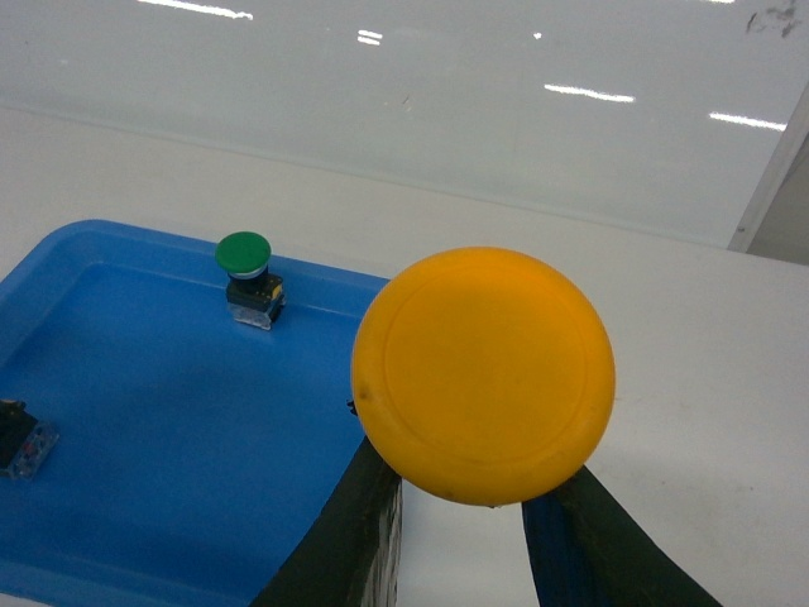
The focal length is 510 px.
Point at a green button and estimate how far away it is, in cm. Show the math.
Position in the image: (243, 252)
Opposite edges: (215, 252), (269, 252)
Apparent span = 269 - 215 = 54 px
True span ≈ 3.7 cm
Distance = focal length * true span / apparent span = 510 * 3.7 / 54 = 34.9 cm
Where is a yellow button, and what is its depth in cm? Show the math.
Position in the image: (484, 367)
Opposite edges: (352, 376), (613, 376)
Apparent span = 613 - 352 = 261 px
True span ≈ 3.7 cm
Distance = focal length * true span / apparent span = 510 * 3.7 / 261 = 7.2 cm
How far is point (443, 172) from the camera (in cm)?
53.5
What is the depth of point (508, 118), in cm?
49.7
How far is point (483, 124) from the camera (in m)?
0.504
